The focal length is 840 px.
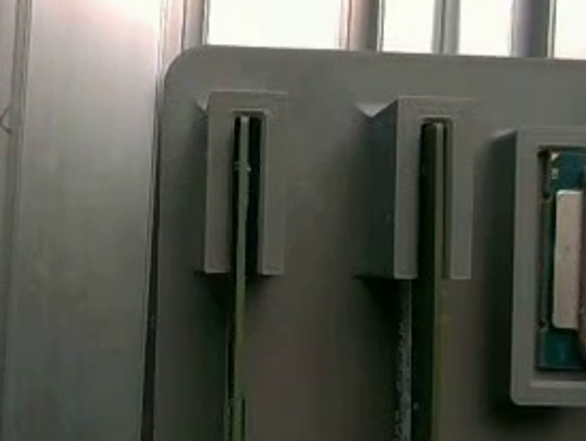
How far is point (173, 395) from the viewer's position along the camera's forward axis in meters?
0.18

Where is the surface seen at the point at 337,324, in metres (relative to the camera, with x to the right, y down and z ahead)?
(0.009, 0.023, 0.184)

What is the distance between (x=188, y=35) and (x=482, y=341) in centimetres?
9.4

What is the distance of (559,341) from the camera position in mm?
181

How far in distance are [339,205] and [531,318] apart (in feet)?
0.15

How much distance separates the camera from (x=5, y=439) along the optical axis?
6.98 inches

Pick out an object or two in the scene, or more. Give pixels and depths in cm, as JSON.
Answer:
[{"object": "ram", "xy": [237, 333], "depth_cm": 16.4}]

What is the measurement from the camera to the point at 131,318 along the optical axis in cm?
18.3

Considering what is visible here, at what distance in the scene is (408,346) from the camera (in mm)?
175

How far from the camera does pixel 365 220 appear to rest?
0.606 feet

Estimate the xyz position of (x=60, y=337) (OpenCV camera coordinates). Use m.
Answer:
(-0.051, 0.026, 0.180)

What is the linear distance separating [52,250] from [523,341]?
0.336 feet

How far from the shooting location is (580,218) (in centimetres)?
18.1

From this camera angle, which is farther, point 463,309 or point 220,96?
point 463,309

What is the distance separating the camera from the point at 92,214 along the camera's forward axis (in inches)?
7.21

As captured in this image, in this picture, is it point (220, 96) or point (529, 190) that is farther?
point (529, 190)
